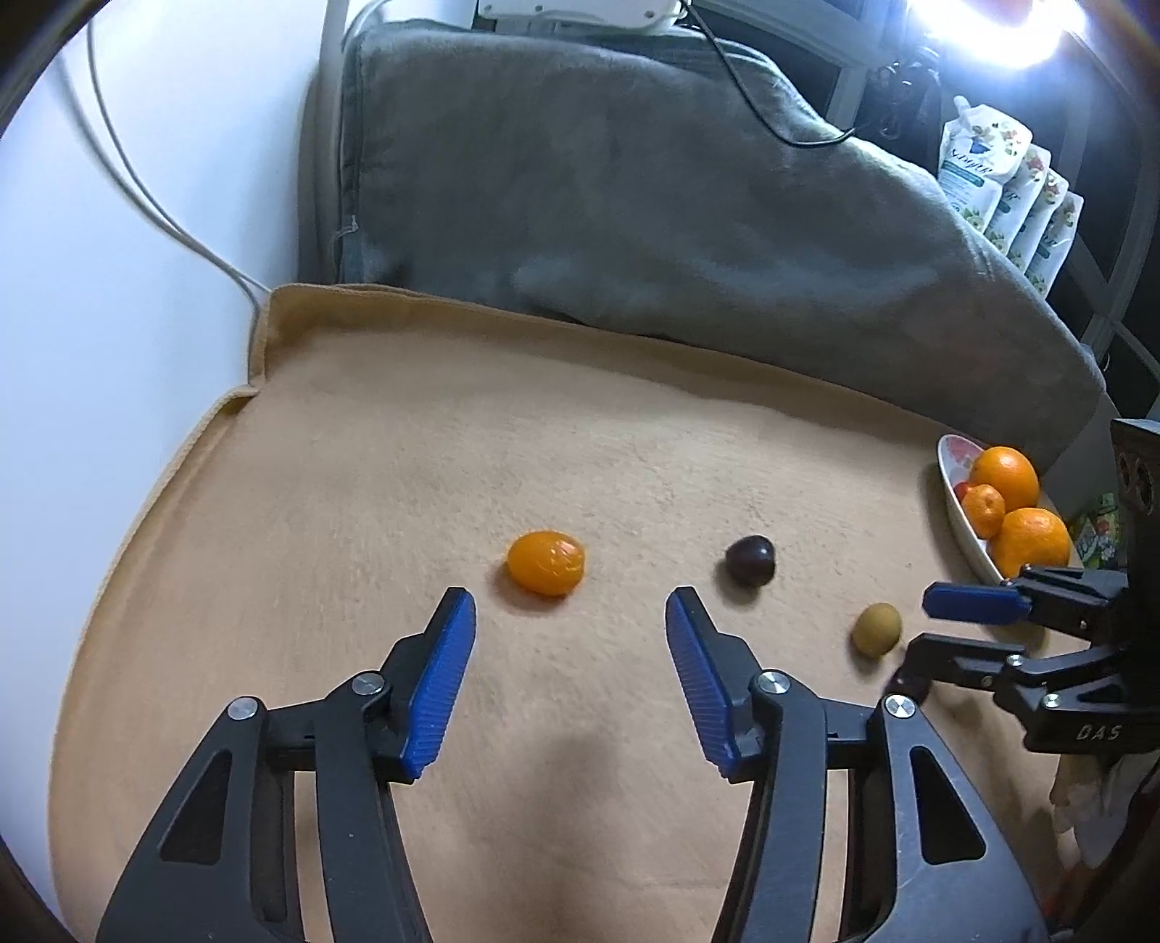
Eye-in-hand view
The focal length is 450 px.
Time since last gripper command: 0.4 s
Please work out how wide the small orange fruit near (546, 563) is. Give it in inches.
1.2
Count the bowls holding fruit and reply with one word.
One
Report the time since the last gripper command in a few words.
0.4 s
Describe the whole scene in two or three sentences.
A black gripper with blue finger pads reaches over a surface covered in tan material, where a few small fruit-like items are scattered. A second, similar gripper comes in from the right, near a bowl of orange fruit. A grey blanket hangs behind the surface, with a white wall on the left and a bright light at the top right.
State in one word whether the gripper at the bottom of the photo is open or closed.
Open
